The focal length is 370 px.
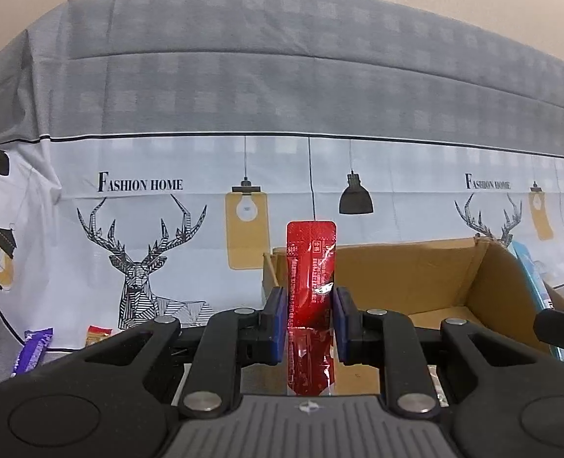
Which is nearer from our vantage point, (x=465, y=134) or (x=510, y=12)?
(x=465, y=134)

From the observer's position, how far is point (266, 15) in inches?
19.59

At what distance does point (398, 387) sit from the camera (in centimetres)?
6.4

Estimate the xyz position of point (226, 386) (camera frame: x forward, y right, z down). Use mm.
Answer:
(66, -11, 31)

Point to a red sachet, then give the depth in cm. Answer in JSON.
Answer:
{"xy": [310, 267], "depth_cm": 15.9}

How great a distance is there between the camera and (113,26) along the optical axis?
0.453 metres

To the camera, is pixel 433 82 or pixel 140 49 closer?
pixel 140 49

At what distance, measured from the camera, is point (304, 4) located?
0.505 m

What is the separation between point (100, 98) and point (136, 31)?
0.117 m

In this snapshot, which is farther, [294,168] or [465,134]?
[465,134]

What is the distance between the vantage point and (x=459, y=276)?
0.412 meters

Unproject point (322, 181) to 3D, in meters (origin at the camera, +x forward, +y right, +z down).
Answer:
(0.546, 0.061, -0.072)

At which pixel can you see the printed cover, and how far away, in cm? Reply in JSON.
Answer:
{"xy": [150, 224], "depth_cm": 48.3}

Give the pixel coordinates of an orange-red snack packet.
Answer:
(96, 333)

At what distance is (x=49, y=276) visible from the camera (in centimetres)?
42.0

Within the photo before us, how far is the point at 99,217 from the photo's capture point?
47.0cm

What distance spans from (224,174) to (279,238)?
0.121m

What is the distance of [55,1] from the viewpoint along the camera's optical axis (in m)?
0.526

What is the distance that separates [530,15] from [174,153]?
971mm

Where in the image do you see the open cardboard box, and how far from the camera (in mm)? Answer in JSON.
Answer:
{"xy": [418, 272], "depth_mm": 394}

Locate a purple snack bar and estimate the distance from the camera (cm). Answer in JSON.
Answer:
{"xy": [31, 350], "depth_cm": 30.9}

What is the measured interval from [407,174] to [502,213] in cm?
23.6
